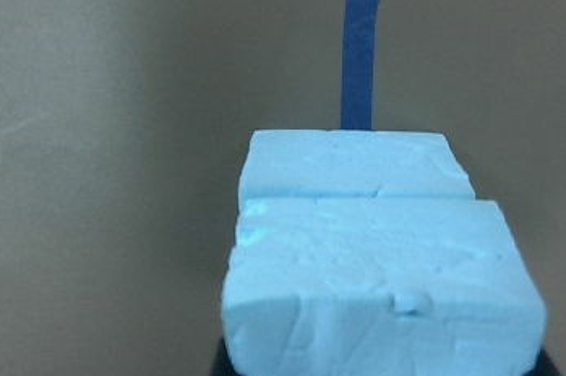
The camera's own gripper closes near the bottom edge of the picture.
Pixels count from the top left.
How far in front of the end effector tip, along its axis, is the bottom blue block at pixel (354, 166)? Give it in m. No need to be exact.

About 0.05 m

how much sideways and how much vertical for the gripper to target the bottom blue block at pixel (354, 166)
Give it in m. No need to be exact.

0.00 m left and 0.03 m up

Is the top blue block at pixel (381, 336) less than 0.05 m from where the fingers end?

Yes

